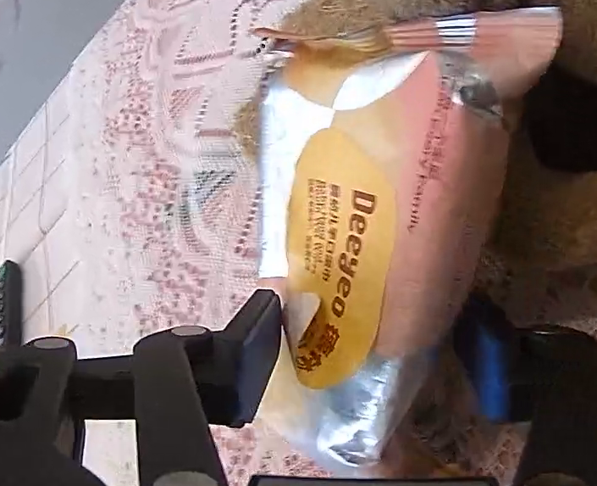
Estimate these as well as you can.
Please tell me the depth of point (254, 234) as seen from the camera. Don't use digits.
twenty-four centimetres

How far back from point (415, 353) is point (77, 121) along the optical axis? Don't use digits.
twenty-nine centimetres

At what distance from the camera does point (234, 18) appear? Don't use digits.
thirty-one centimetres

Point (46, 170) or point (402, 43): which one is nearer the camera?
point (402, 43)

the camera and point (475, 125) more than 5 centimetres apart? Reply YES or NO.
YES

